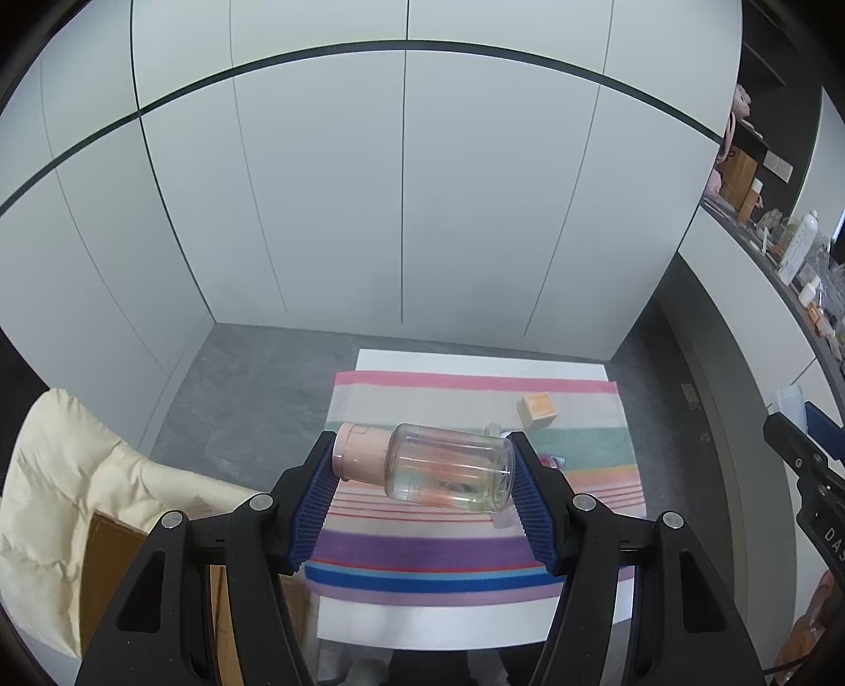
the orange cube at (537, 408) width (real) ... 65 millimeters
the white tabletop at (476, 628) z distance from camera ... 346 millimeters
